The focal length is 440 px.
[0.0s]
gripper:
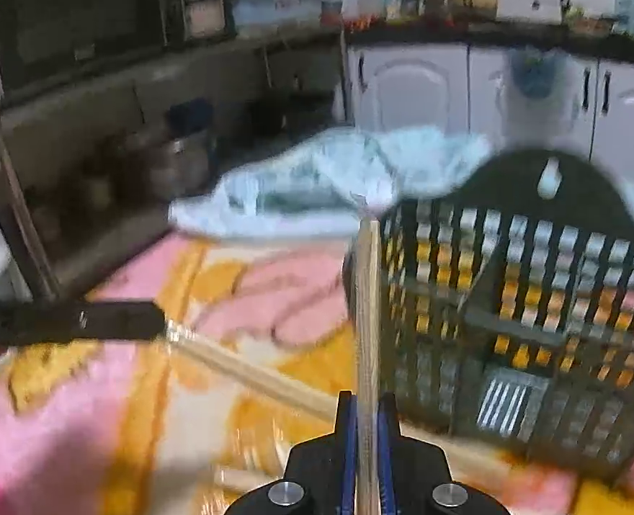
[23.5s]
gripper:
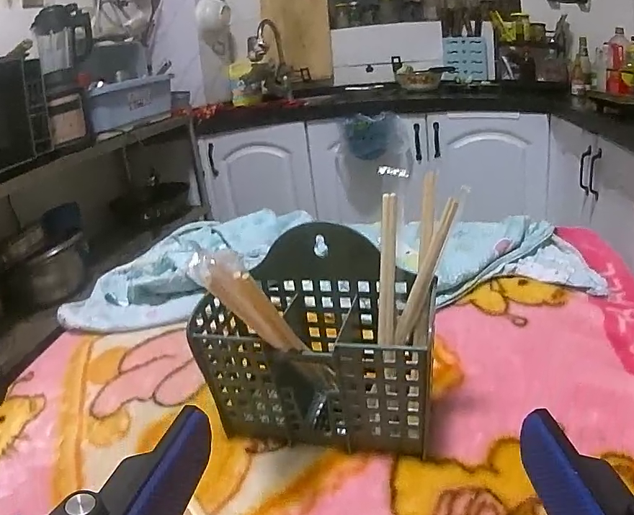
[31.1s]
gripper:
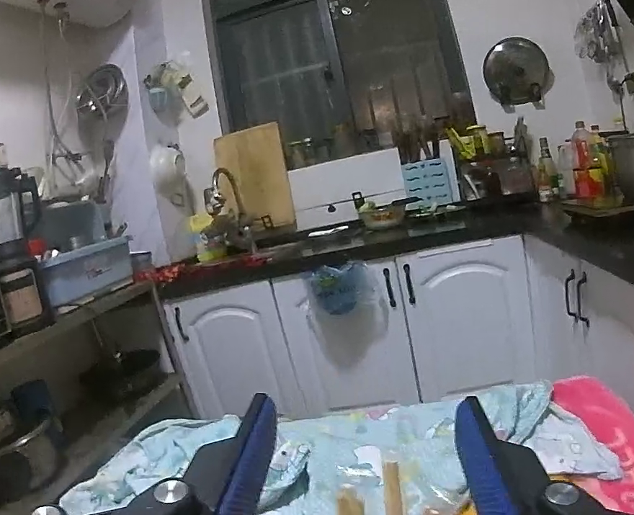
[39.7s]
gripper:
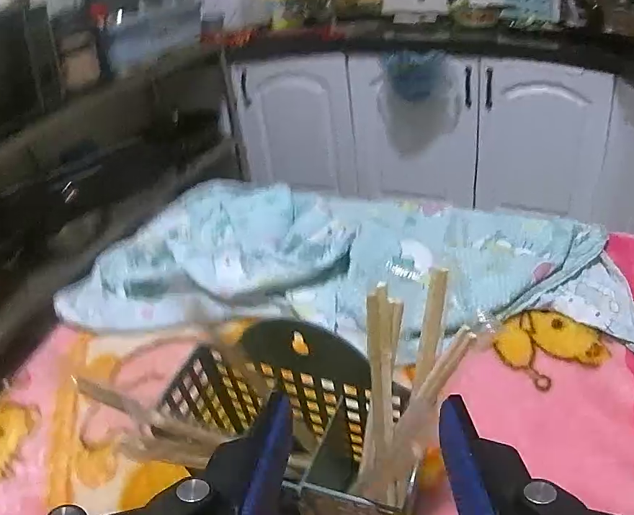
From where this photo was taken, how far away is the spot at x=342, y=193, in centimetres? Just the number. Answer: 159.6
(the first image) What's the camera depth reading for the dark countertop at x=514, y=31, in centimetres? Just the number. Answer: 115.2
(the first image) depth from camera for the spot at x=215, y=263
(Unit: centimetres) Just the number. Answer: 46.7
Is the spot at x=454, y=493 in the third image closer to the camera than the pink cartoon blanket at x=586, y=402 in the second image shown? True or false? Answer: False.
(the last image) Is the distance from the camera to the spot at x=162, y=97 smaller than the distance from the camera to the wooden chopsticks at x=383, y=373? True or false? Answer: False.
